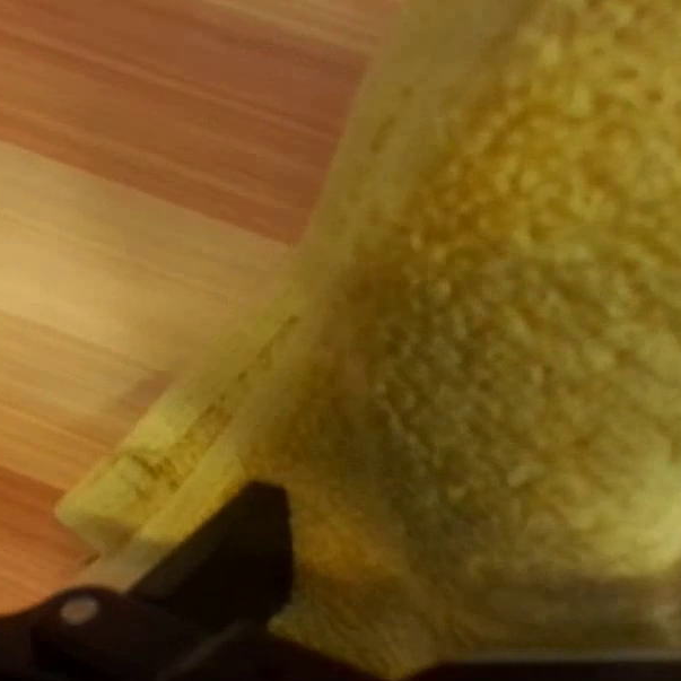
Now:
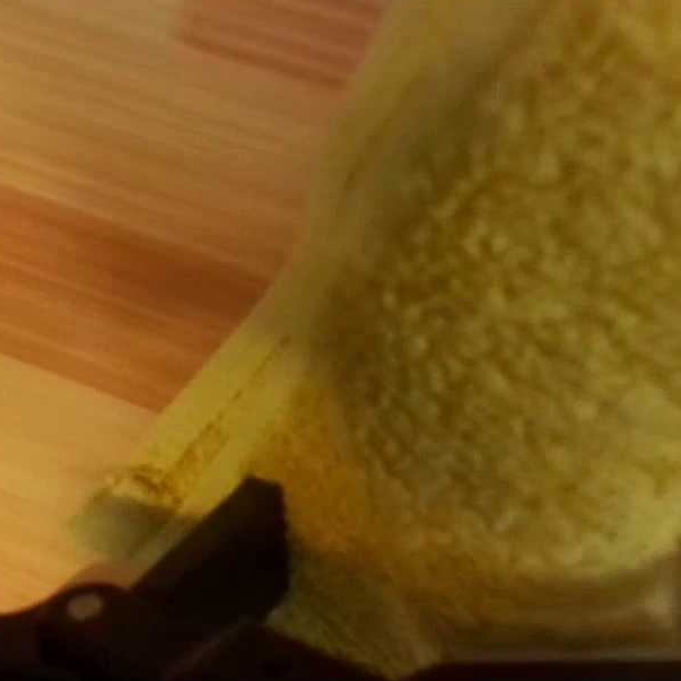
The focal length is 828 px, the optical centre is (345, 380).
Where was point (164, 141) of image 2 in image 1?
out of view
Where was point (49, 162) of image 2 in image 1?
out of view
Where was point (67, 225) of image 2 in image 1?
[206, 18]
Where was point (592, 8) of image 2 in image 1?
out of view
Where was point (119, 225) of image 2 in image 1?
[265, 15]
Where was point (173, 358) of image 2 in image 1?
[312, 171]
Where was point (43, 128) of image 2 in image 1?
out of view
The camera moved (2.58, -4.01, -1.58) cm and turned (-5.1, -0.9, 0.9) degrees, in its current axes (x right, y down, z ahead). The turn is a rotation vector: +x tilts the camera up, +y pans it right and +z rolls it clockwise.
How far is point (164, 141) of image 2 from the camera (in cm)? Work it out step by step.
Match in image 1: out of view, so can't triangulate
Depth: about 12.8 cm
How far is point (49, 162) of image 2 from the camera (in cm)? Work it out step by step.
Match in image 1: out of view, so can't triangulate
Depth: about 13.3 cm
